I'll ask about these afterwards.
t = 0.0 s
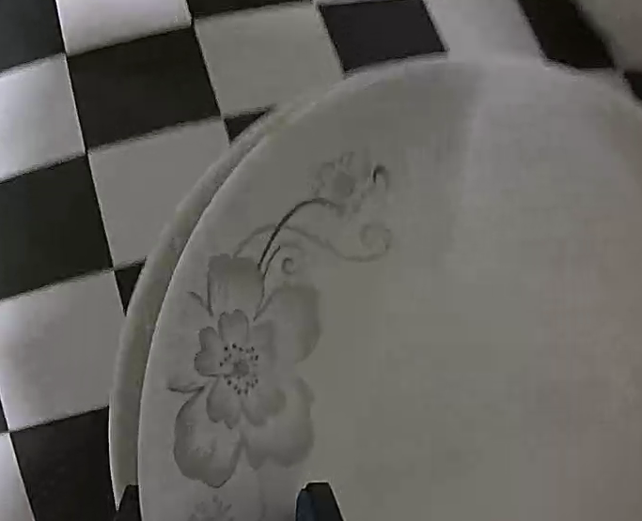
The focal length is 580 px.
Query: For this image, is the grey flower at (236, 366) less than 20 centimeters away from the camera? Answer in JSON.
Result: {"estimate": true}
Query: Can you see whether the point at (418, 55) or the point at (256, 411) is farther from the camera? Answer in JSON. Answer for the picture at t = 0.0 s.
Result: {"estimate": "point at (418, 55)"}
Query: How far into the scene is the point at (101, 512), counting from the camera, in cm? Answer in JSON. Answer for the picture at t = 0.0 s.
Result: {"estimate_cm": 14.2}
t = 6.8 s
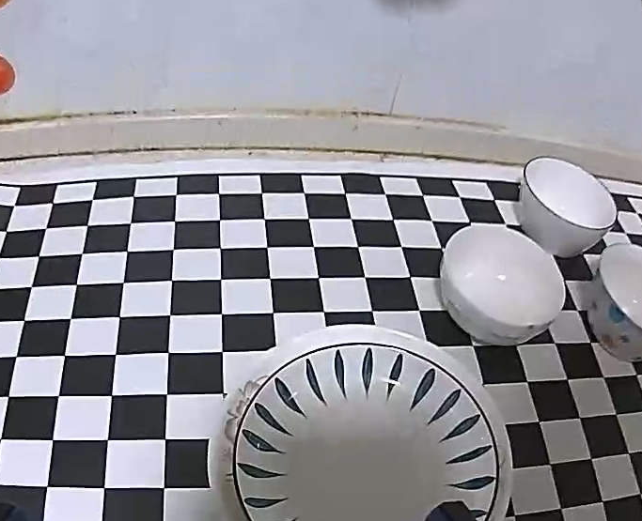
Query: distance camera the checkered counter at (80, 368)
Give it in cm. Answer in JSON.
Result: {"estimate_cm": 41.4}
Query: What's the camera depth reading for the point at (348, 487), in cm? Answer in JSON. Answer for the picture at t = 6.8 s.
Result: {"estimate_cm": 35.9}
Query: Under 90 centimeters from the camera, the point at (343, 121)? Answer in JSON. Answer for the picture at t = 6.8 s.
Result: {"estimate": true}
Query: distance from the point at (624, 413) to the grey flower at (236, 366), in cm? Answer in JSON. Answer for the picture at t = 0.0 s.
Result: {"estimate_cm": 12.8}
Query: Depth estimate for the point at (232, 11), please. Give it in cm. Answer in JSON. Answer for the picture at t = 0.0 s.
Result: {"estimate_cm": 17.9}
